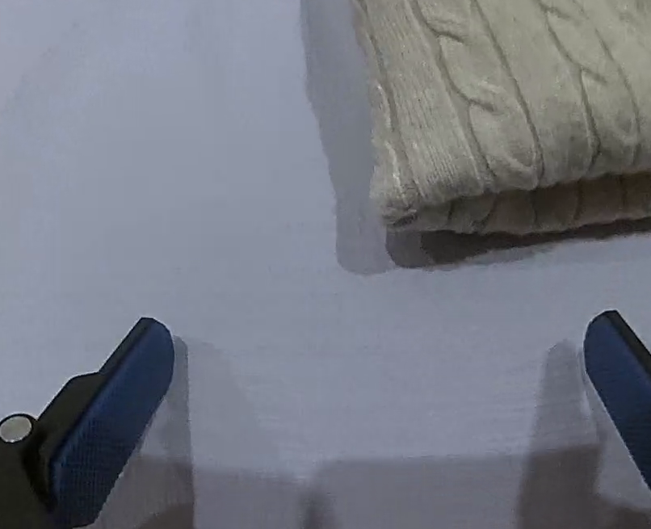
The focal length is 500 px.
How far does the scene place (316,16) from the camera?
6.47 inches

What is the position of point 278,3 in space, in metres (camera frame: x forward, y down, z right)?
(0.168, -0.097, -0.020)

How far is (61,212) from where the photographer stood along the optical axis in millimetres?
136

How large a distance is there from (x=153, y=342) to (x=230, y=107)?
79 mm

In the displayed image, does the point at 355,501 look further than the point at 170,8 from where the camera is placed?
No

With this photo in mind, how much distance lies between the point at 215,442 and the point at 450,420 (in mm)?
56

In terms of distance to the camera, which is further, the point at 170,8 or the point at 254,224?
the point at 170,8

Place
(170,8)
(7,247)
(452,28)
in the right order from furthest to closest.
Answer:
1. (170,8)
2. (7,247)
3. (452,28)

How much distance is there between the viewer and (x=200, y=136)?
0.145 metres

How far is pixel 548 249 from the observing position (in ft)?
0.432

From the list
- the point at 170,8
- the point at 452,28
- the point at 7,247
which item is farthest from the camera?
the point at 170,8

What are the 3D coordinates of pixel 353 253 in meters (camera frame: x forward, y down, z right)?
(0.131, -0.003, 0.007)

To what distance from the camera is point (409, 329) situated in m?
0.123

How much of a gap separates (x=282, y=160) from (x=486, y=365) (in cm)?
8.0

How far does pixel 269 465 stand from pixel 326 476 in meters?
0.014

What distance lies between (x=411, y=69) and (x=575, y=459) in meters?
0.109

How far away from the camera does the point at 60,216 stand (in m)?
0.136

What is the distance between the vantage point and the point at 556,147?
0.103m

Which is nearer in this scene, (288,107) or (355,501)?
(355,501)

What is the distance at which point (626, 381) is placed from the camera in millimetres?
92

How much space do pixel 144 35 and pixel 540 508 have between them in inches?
7.87

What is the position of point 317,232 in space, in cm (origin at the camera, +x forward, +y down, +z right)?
(13.3, -0.9, -0.2)

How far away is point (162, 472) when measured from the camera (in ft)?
0.364
